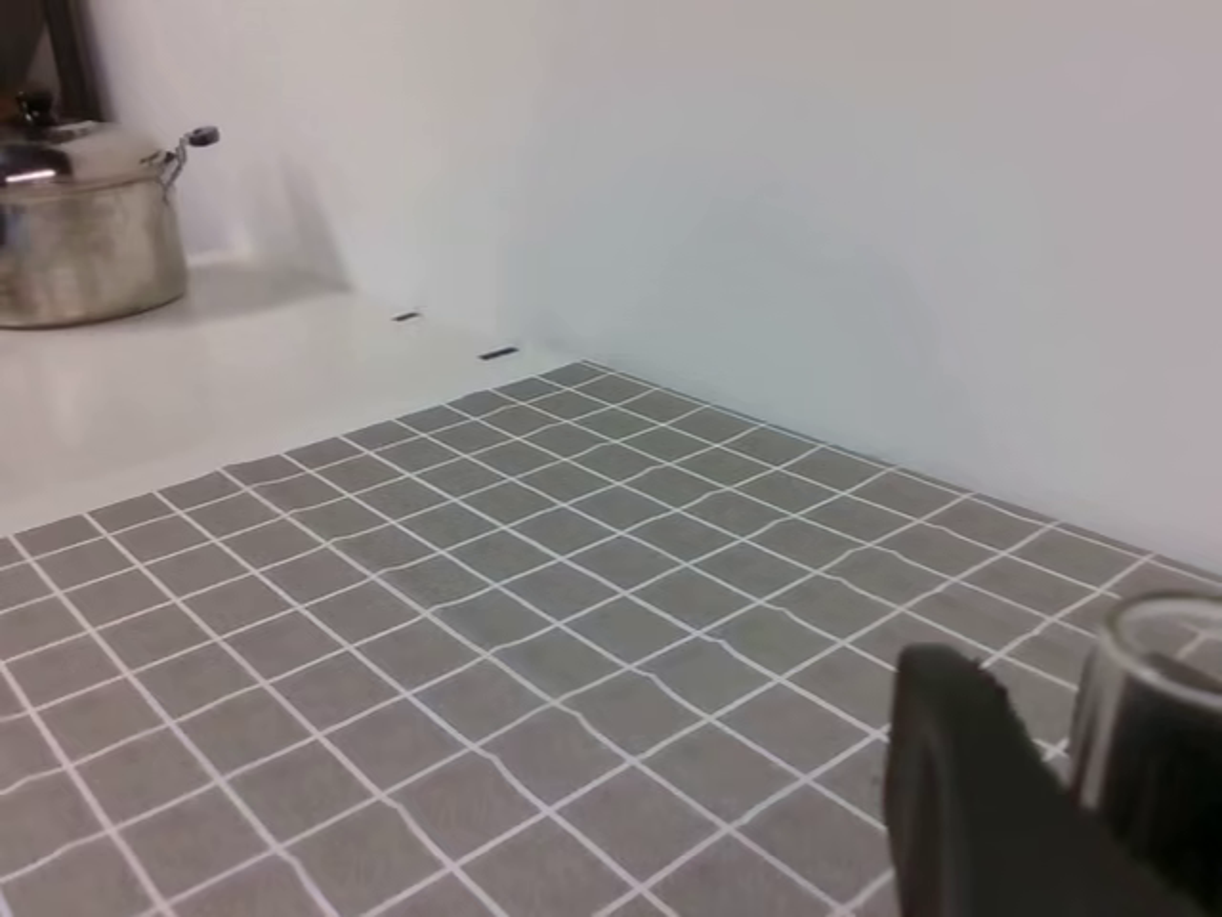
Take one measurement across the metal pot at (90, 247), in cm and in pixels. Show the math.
Real span ≈ 19.7 cm
Edges: (75, 322), (112, 125)
Span in pixels = sqrt((112 - 75)^2 + (322 - 125)^2) = 200 px
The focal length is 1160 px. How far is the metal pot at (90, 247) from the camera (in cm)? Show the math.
Depth = focal length * real span / span in pixels = 1160 * 19.7 / 200 = 114.3 cm
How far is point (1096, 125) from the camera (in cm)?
51.3
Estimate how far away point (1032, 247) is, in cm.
55.4
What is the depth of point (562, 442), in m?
0.705
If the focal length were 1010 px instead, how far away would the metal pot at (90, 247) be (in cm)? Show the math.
Depth = focal length * real span / span in pixels = 1010 * 19.7 / 200 = 99.5 cm
